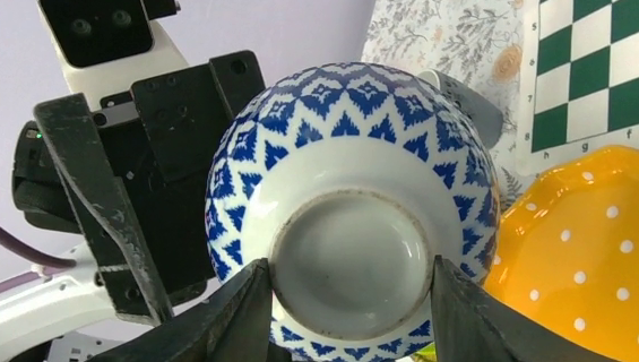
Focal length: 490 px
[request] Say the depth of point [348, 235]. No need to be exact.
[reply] 14 cm.
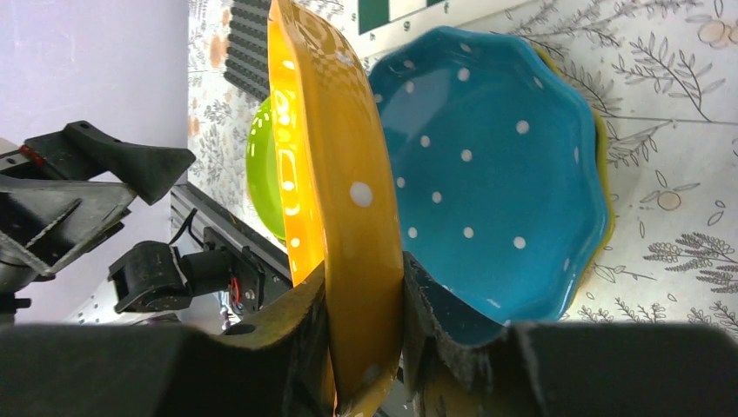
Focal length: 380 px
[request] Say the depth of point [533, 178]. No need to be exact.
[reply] 20 cm.
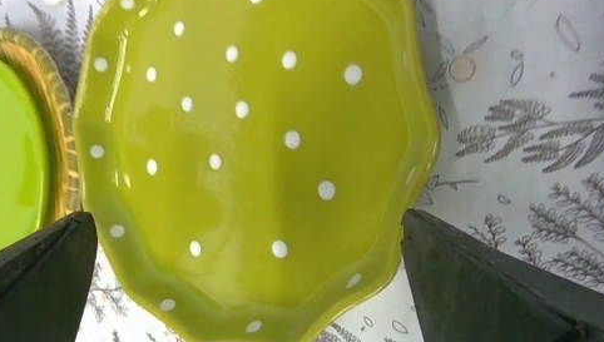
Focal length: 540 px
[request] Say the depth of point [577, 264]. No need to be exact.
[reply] 19 cm.
